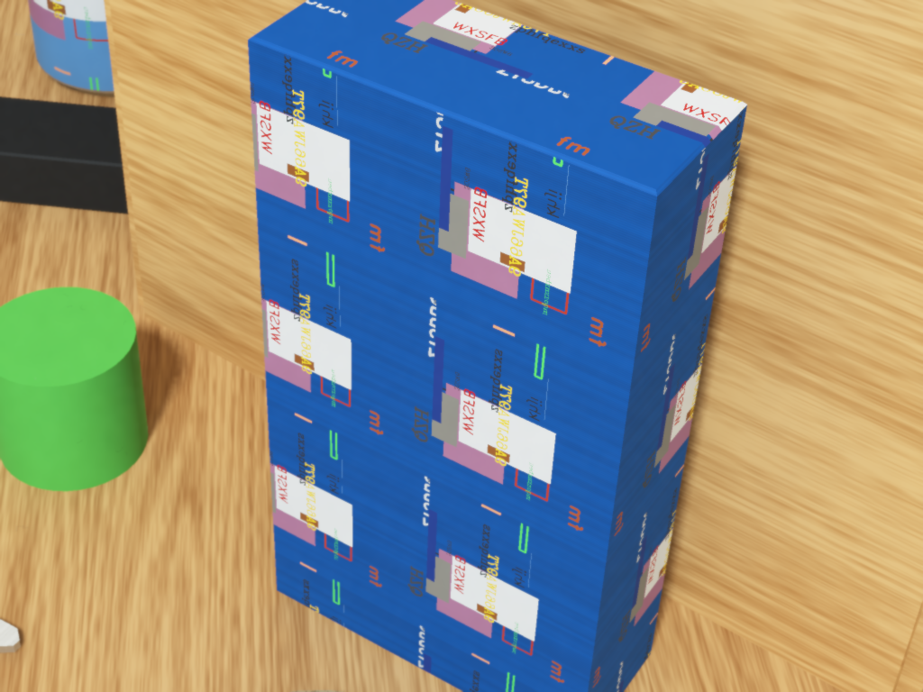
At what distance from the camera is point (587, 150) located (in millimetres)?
308

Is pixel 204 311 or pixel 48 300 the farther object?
pixel 204 311

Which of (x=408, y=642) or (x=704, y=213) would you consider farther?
(x=408, y=642)

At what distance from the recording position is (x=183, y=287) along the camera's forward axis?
51.1cm

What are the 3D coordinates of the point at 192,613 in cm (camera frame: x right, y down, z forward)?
(-7.2, 7.1, 44.0)

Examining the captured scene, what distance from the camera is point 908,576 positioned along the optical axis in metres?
0.393

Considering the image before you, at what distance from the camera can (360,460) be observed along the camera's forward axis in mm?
393

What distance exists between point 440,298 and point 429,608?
99mm

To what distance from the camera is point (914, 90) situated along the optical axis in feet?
1.063

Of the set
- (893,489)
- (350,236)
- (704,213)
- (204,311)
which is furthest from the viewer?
(204,311)

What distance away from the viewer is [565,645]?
0.388 meters

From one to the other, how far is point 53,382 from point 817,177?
21.6 centimetres

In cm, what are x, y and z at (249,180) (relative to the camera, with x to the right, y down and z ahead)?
(-6.0, -4.7, 46.4)

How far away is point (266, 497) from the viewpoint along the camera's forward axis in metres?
0.473

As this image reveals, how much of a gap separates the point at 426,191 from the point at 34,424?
0.175m

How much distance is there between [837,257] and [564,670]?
0.118 m

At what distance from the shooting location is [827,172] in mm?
346

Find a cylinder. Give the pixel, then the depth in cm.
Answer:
[69,389], 44.8 cm
